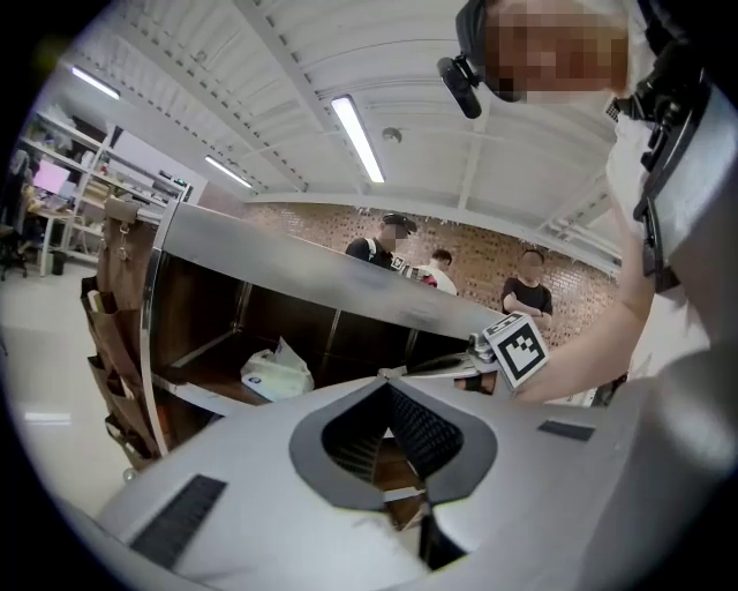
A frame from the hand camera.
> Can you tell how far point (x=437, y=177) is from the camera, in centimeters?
Depth: 193.9 centimeters.
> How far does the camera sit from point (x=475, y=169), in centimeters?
That's 146.3 centimeters.
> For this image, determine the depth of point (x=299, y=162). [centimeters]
Depth: 226.0 centimeters.
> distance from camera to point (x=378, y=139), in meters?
Approximately 1.600 meters.
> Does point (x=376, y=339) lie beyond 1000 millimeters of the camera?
nope
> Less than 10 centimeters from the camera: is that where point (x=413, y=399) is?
yep
